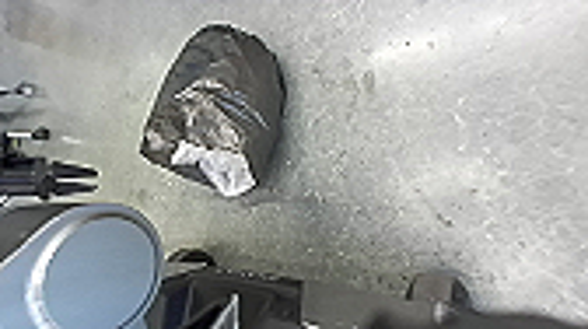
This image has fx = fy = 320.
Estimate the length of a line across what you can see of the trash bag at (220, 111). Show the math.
Physical size ≈ 35.4 cm
Edge pixels: (191, 175), (255, 39)
Size in pixels = √((255 − 191)² + (175 − 39)²) = 150 px
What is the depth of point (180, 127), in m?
0.62
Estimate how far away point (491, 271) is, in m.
0.49
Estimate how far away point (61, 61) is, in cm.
151.7
